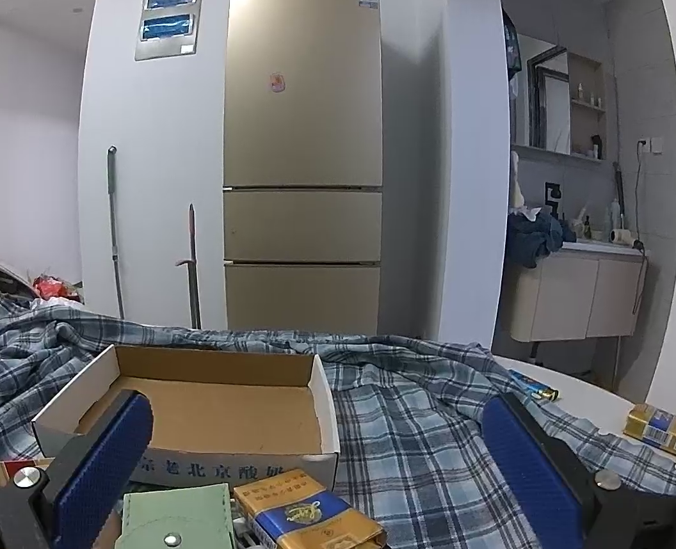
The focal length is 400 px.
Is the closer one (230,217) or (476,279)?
(230,217)

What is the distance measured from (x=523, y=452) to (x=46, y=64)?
12.791 ft

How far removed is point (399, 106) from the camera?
1.683 metres

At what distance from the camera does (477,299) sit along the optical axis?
1.423 metres

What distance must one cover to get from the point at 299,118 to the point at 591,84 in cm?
168.0

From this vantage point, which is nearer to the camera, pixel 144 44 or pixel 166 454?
pixel 166 454

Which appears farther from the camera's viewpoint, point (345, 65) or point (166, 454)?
point (345, 65)

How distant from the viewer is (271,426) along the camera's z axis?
347 mm

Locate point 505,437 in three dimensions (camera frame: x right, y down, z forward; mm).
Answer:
(46, 43, 93)

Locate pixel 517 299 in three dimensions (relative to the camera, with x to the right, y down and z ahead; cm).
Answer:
(72.2, 9.6, 146.3)

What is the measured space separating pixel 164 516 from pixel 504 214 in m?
1.431

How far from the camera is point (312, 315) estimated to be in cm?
132.7

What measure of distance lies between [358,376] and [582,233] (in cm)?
185.8

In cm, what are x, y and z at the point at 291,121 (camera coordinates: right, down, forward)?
(-14.5, -49.3, 119.9)

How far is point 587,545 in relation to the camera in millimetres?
46

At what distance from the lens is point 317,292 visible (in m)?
1.314

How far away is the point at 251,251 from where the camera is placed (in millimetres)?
1277

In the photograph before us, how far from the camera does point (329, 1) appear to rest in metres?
1.113

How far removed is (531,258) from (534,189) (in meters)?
0.555

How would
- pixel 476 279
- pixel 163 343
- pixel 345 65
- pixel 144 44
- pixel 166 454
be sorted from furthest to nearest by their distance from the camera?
pixel 144 44
pixel 476 279
pixel 345 65
pixel 163 343
pixel 166 454

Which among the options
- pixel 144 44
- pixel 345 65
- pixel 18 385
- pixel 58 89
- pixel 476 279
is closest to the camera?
pixel 18 385

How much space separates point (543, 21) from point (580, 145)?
712 millimetres

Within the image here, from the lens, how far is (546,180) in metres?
1.721
